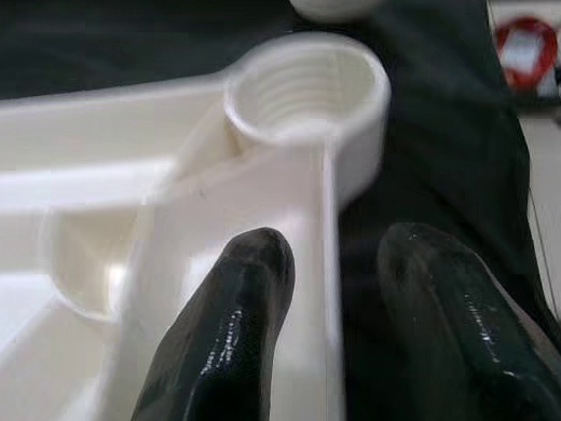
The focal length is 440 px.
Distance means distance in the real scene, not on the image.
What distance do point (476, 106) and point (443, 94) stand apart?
1.5cm

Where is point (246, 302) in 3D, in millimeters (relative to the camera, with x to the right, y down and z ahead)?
(-5, 14, 67)

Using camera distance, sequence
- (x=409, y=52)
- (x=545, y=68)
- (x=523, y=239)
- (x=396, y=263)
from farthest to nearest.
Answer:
(x=545, y=68) > (x=409, y=52) > (x=523, y=239) > (x=396, y=263)

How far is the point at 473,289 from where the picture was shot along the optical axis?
0.214ft

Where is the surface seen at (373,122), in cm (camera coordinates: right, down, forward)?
(3.3, -3.1, 15.6)

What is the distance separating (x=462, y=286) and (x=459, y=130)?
12.6 centimetres

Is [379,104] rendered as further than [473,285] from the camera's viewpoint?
Yes

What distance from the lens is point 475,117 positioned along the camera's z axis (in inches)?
7.03

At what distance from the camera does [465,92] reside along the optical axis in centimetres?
18.9

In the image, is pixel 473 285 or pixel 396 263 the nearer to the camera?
pixel 473 285

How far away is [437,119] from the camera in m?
0.18

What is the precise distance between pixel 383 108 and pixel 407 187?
0.03 metres

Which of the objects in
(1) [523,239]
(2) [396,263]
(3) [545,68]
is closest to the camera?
(2) [396,263]

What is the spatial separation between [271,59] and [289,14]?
7.7 centimetres

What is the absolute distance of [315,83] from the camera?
18.7 cm

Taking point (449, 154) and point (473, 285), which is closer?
point (473, 285)

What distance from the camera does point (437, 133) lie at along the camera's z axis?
176 millimetres

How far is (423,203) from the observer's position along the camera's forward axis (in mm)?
160

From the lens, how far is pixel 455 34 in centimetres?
21.8

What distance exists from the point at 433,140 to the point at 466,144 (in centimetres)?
1.3

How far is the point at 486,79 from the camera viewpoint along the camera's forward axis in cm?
19.5

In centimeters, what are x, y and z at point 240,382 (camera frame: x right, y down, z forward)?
(-0.5, 2.3, 5.8)
